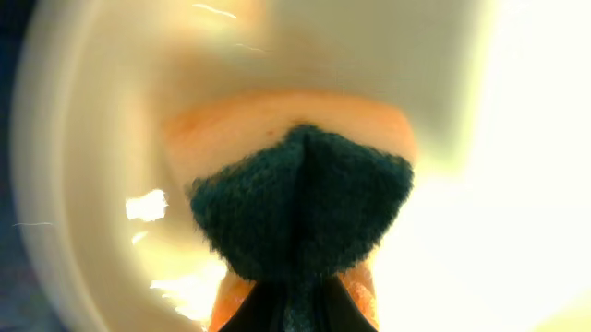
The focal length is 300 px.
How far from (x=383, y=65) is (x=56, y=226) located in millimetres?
106

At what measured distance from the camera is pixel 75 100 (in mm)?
79

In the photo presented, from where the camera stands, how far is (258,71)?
0.083m

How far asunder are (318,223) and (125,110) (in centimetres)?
6.1

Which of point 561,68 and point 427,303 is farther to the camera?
point 427,303

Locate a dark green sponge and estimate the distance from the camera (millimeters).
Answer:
(303, 207), 77 millimeters

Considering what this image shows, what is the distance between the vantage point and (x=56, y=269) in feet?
0.301

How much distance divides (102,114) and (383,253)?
0.320 ft

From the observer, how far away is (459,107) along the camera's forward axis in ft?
0.297

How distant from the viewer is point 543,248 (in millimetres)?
117

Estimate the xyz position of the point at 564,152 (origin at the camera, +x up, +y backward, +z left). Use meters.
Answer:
(0.005, -0.103, -0.092)

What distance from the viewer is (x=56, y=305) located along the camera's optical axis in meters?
0.096

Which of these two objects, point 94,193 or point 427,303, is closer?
point 94,193

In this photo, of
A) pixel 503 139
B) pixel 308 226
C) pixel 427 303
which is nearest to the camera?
pixel 308 226

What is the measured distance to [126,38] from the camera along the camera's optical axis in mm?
75

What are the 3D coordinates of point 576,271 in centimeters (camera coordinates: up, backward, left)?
(-4.4, -12.4, -11.6)

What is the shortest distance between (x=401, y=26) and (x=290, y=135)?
42 millimetres

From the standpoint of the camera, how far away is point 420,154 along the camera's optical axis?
3.72 inches
